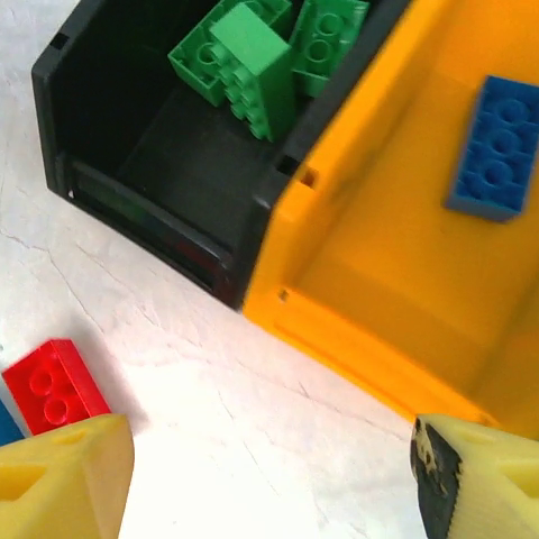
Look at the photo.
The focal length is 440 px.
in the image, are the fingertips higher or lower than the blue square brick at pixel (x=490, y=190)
lower
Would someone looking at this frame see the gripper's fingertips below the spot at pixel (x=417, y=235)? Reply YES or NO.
YES
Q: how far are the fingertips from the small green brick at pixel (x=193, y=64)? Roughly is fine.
21 cm
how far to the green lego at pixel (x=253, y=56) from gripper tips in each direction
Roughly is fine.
left 1 cm / up 7 cm / forward 14 cm
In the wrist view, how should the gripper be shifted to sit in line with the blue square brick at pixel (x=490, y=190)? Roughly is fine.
right 10 cm / up 2 cm
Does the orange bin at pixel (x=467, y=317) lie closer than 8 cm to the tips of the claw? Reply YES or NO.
NO
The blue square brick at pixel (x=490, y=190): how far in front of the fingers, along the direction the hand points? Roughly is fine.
13 cm
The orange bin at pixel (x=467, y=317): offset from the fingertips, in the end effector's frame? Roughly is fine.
right 10 cm / down 4 cm / forward 12 cm
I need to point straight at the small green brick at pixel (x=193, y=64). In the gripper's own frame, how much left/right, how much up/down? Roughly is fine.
left 4 cm / up 7 cm
